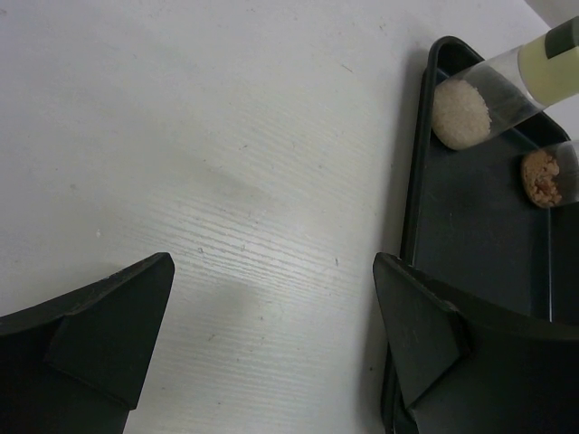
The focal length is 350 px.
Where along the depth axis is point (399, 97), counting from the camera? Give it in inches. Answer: That's 11.5 in.
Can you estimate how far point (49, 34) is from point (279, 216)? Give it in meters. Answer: roughly 0.150 m
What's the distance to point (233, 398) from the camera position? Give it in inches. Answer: Around 7.2 in.
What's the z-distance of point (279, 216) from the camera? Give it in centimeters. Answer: It's 21.6 cm away.
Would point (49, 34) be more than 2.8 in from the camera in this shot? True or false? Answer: True
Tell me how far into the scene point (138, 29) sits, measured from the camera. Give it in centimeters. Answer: I'd say 19.4 cm.
